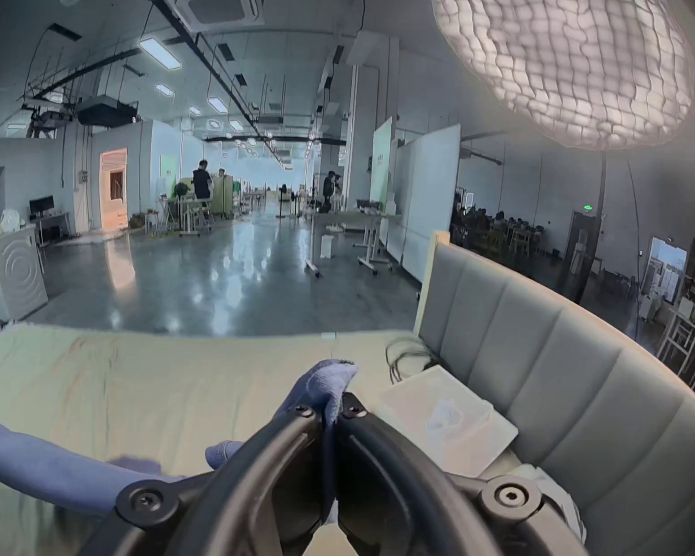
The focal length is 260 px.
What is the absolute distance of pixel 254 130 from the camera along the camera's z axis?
238.50 inches

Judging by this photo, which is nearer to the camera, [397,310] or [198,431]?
[198,431]

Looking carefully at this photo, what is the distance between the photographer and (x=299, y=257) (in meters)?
3.628

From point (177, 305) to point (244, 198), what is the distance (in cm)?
475.8

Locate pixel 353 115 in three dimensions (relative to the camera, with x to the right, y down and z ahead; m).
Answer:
(0.194, -3.652, 5.036)

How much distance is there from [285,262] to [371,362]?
2.768m

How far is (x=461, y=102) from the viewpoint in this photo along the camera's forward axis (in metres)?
5.208

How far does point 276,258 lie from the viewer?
347.4 cm

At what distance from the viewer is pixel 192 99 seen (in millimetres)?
5056

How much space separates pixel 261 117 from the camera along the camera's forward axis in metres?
6.080

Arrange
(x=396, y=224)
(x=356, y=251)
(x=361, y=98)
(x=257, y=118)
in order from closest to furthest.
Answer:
(x=396, y=224) < (x=356, y=251) < (x=361, y=98) < (x=257, y=118)

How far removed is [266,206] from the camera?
20.136 ft

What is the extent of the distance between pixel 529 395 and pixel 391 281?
2618 mm

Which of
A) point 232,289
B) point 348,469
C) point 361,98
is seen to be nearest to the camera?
point 348,469

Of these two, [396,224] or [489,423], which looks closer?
[489,423]

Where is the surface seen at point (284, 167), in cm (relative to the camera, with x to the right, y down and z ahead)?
(-162.8, -295.4, 624.1)

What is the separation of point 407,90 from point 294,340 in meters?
6.623

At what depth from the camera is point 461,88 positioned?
16.302 feet

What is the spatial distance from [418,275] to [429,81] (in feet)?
17.783

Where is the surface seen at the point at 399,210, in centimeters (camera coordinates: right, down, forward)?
(77.7, -98.6, 363.6)

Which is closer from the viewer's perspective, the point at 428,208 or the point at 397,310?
the point at 397,310

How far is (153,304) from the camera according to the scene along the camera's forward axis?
1.845 m

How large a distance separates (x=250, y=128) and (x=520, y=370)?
25.691ft
